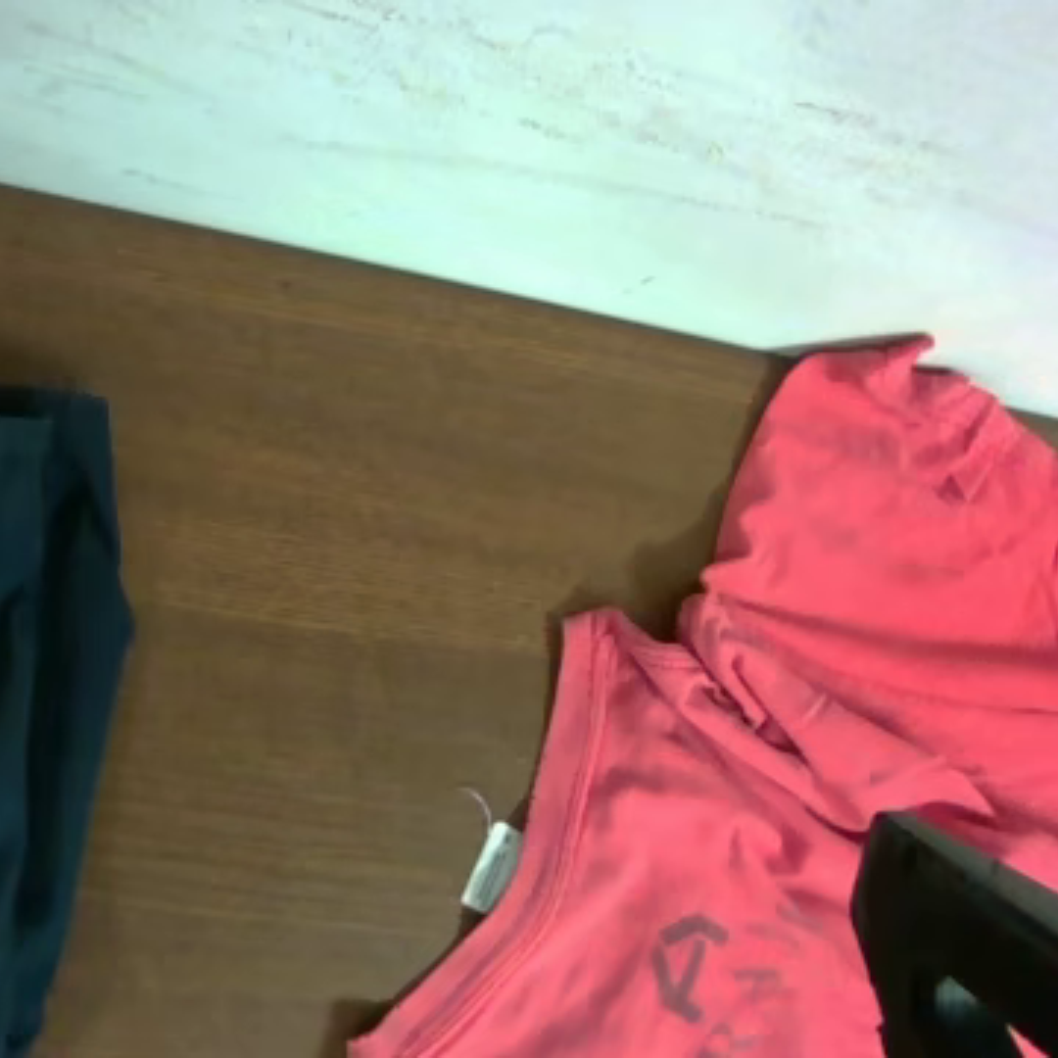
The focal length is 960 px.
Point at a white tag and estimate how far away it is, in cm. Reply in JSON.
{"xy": [495, 868], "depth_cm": 35.0}
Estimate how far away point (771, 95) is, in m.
0.27
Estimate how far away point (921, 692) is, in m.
0.40
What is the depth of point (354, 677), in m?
0.35
